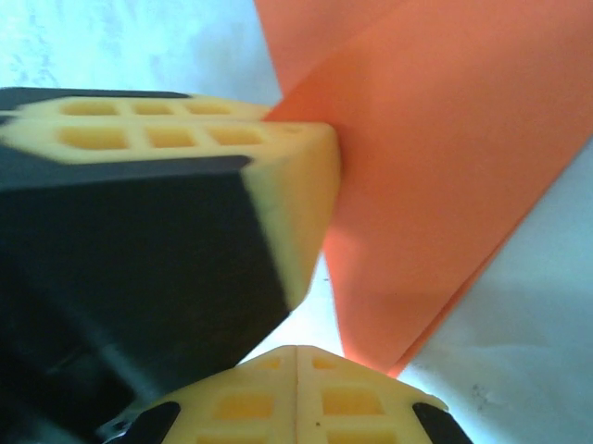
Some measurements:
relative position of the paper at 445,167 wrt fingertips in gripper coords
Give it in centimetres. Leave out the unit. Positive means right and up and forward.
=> (3.0, 5.1, 0.3)
